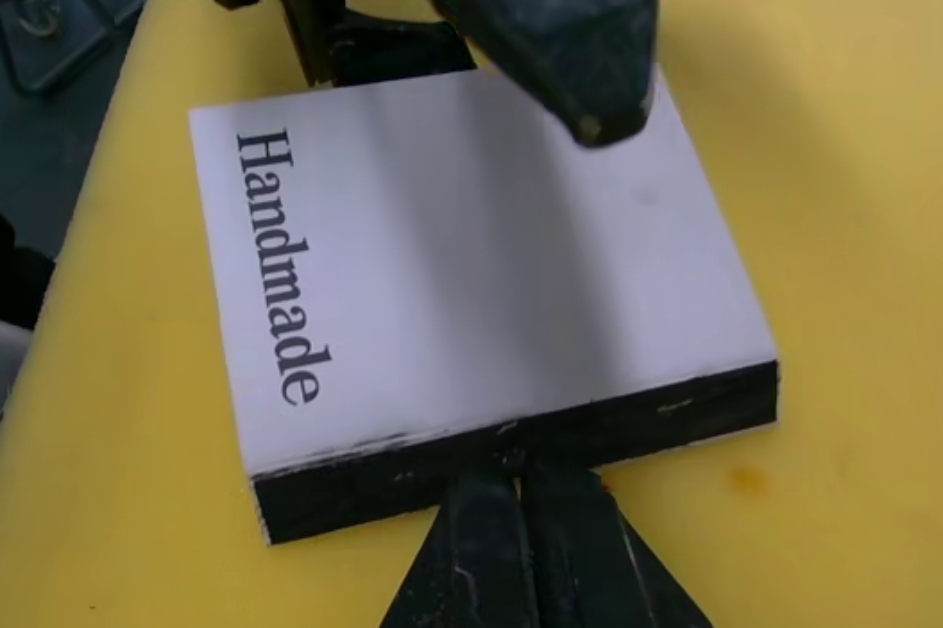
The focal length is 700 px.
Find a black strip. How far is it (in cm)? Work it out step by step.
Pixel: (348, 491)
Edge pixels: (261, 511), (777, 390)
Size in the image = √((777 − 261)² + (511 − 390)²) = 530 px
Physical size ≈ 7.9 cm
Distance = focal length × physical size / size in the image = 700 × 7.9 / 530 = 10.4 cm
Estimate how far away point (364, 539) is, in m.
0.102
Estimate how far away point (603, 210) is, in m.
0.114
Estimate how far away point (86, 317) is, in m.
0.124
